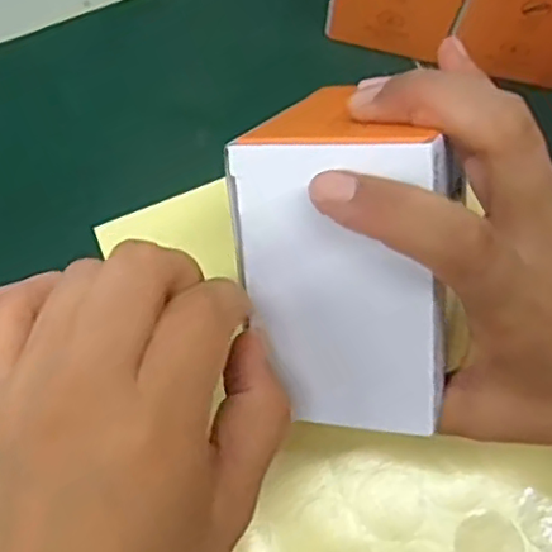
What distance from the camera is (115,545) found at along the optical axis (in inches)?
7.24

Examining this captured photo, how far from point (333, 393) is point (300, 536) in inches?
4.67

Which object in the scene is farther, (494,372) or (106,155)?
(106,155)

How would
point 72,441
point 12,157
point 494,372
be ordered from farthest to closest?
1. point 12,157
2. point 494,372
3. point 72,441

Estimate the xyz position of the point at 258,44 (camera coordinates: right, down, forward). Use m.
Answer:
(-0.010, -0.128, 0.406)

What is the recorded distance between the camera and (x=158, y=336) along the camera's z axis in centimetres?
20.4

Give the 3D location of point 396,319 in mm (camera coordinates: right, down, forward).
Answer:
(37, 13, 242)

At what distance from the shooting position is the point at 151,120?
0.40m

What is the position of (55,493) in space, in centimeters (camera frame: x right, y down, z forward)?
(-5.5, 5.3, 18.5)

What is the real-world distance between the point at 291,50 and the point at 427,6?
78mm

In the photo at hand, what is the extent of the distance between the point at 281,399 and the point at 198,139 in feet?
0.64

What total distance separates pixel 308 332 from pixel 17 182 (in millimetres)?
214

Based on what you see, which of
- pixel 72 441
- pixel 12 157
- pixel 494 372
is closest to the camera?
pixel 72 441

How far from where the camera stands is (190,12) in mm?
411

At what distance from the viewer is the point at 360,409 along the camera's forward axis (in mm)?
257

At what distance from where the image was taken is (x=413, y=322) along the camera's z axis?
0.790 feet

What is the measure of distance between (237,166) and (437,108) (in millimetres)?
63

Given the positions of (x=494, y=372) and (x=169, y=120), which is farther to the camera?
(x=169, y=120)

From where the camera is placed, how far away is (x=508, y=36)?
0.37m

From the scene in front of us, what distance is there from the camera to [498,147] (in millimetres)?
225

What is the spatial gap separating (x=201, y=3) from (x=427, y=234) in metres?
0.26

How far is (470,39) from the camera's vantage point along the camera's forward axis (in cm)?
37.9

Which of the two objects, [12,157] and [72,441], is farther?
[12,157]
